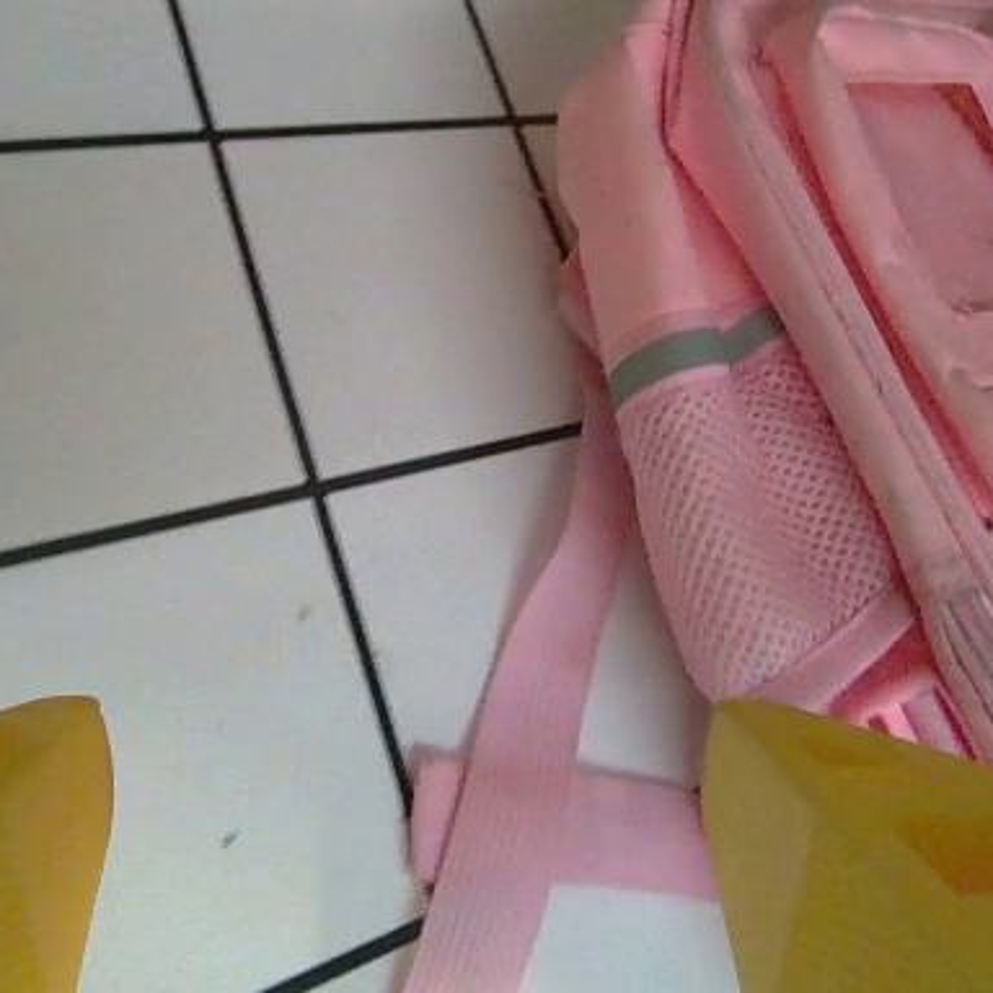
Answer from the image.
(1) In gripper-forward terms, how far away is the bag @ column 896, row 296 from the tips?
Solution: The approach-axis offset between the TCP and the bag @ column 896, row 296 is 0.167m.
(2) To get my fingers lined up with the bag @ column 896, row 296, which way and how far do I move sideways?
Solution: Measured left/right from the fingertips, the bag @ column 896, row 296 sits 0.124m right.
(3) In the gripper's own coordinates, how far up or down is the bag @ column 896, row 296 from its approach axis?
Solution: The TCP, moving up or down in the gripper frame to center on the bag @ column 896, row 296, needs to go 0.022m down.
